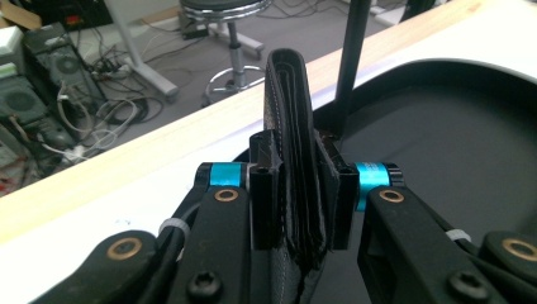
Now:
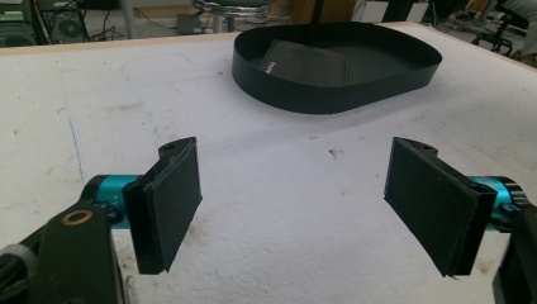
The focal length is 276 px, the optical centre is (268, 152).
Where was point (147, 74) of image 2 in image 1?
out of view
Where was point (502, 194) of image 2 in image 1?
on the gripper
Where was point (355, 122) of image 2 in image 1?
out of view
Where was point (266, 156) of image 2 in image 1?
out of view
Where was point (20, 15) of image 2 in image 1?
[11, 69]
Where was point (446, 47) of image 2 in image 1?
out of view
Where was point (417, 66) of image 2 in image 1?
out of view
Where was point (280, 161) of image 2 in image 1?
out of view
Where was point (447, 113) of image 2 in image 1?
out of view
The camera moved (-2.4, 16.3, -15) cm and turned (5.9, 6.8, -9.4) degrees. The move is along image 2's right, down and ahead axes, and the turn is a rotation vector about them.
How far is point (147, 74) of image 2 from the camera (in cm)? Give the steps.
Match in image 1: out of view, so can't triangulate
Depth ≈ 27.8 cm
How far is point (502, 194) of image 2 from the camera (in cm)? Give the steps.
Match in image 1: it moves with the camera, so can't triangulate
Depth ≈ 7.3 cm
